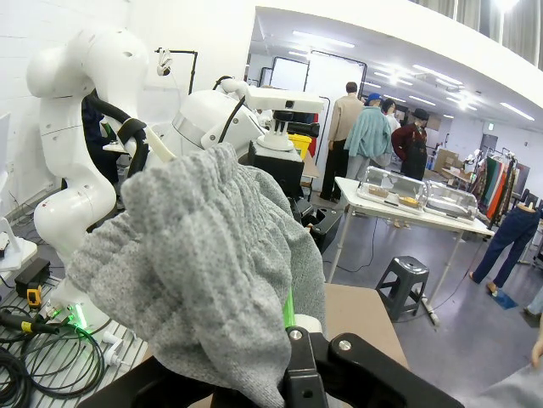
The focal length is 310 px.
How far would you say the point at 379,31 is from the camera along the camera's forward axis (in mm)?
3333

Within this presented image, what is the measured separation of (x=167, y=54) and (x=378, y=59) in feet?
13.809

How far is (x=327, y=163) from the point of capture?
439.0cm

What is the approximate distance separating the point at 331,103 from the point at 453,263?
108.74 inches

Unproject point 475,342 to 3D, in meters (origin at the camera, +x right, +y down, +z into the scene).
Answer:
(1.625, 1.034, 1.916)

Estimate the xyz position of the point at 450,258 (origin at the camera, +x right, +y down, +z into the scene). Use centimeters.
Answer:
(139.9, 36.3, 210.6)

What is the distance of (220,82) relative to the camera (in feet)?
6.948

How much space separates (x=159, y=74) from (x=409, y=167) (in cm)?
307.4

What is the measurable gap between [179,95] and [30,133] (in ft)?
5.114

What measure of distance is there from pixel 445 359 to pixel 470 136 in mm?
5818

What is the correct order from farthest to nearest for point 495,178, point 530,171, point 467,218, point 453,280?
point 530,171
point 495,178
point 453,280
point 467,218

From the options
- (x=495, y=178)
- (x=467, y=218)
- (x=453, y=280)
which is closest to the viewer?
(x=467, y=218)

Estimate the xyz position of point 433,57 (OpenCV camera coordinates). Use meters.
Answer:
(2.324, -2.217, 3.588)

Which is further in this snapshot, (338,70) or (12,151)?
(338,70)

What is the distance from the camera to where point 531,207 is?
7.349ft

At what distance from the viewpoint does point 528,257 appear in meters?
3.659

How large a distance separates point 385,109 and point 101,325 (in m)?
4.278

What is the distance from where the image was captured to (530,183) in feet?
16.182

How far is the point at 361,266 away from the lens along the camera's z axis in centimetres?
284.3

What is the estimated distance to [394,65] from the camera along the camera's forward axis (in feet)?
16.070

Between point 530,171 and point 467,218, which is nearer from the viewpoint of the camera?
point 467,218

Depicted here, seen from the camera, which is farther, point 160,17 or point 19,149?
point 160,17

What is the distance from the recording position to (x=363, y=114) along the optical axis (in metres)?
3.573
